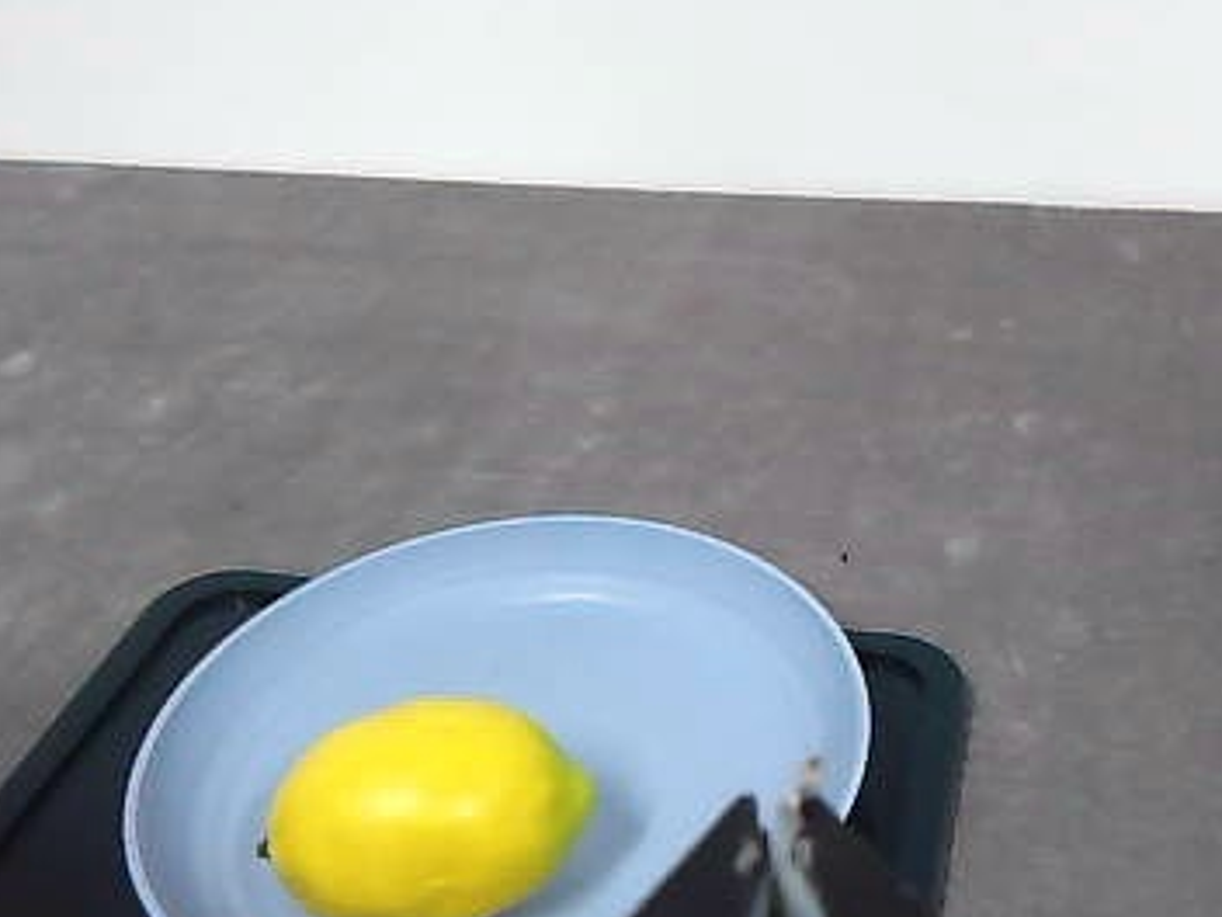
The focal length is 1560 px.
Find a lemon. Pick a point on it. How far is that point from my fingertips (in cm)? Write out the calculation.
Where the fingertips would meet: at (790, 909), depth ≈ 12.3 cm
Lemon: at (425, 811), depth ≈ 37.7 cm
Ahead = object depth − fingertip depth = 37.7 − 12.3 = 25.4 cm
Right of the fingertips ≈ -8.6 cm
Down from the fingertips ≈ 3.7 cm
Distance = √(ahead² + right² + down²) = √(25.4² + (-8.6)² + 3.7²) = 27.1 cm
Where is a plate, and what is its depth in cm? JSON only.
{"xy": [612, 626], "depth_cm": 49.6}
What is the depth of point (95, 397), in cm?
65.3
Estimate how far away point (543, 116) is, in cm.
78.8
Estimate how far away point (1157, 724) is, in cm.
47.2
